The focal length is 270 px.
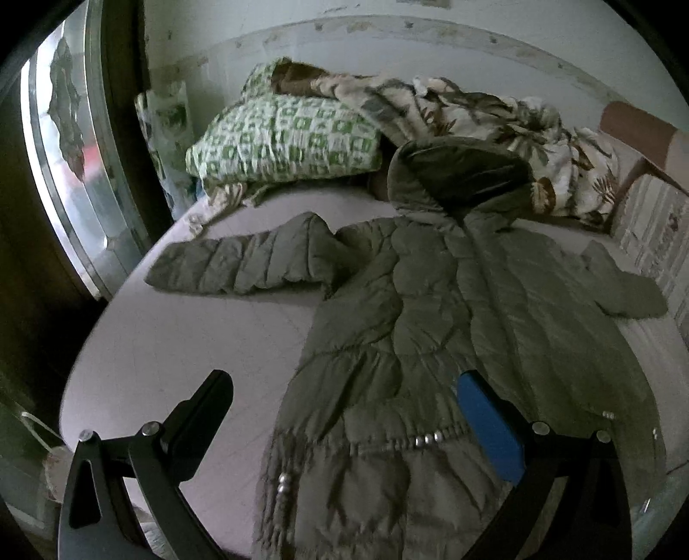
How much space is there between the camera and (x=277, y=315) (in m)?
0.351

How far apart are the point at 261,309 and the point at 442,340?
244 millimetres

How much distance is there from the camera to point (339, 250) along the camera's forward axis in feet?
1.214

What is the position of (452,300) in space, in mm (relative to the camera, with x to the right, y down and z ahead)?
(140, 6, 320)

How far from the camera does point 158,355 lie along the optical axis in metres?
0.304

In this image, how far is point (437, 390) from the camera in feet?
0.762

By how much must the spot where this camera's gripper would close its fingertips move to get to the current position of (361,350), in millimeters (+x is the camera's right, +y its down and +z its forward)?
(20, 22, 141)

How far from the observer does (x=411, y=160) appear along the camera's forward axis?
16.25 inches

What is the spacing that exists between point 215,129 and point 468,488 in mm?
845

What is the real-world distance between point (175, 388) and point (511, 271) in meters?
0.510

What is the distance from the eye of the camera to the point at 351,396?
234 millimetres

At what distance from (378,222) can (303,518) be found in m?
0.462

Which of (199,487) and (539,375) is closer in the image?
(199,487)

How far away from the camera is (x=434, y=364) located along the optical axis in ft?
0.838

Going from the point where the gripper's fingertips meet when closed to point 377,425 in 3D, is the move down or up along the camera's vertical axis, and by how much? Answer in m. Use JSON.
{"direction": "down", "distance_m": 0.077}

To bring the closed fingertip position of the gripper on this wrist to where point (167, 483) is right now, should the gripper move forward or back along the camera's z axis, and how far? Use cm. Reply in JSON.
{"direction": "back", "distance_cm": 8.8}

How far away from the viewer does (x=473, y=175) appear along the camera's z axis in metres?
0.394

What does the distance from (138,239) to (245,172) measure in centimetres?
57.0

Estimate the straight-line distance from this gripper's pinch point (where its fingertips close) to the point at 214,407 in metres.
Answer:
0.066

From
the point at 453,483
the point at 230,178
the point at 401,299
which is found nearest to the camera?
the point at 453,483

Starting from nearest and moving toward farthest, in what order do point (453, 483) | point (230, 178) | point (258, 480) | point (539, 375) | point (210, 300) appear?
point (453, 483) → point (258, 480) → point (539, 375) → point (210, 300) → point (230, 178)

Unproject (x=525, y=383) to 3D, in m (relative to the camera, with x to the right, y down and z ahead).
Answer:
(0.197, 0.095, 0.226)

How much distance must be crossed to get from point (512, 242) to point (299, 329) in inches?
16.19

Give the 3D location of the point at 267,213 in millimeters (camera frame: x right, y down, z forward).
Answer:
(-174, -190, 569)

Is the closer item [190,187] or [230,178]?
[230,178]

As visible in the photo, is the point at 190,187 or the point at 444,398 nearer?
the point at 444,398

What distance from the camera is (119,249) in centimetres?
67.7
